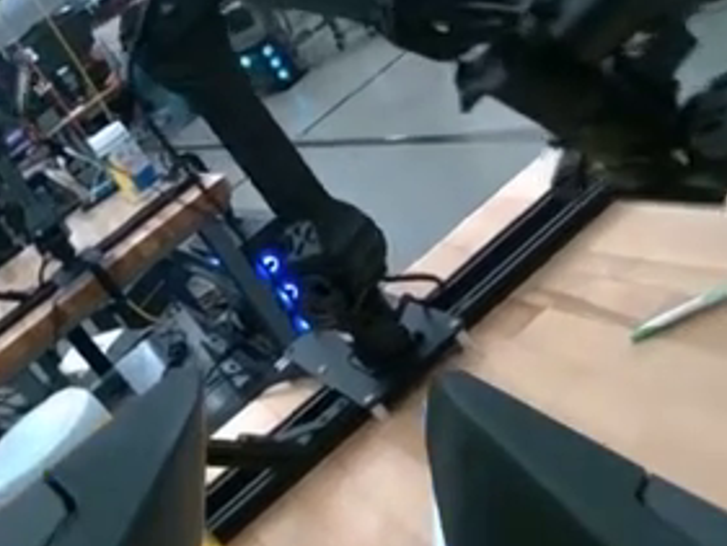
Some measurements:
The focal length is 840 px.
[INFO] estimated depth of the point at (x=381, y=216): 3638 millimeters
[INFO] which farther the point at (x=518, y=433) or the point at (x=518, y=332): the point at (x=518, y=332)
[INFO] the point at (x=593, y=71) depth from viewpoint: 549 millimeters
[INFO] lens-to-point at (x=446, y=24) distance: 551 millimeters
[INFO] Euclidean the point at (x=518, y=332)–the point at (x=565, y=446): 706 millimeters
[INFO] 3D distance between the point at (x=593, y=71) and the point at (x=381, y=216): 3092 millimeters
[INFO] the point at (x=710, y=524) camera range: 71 millimeters
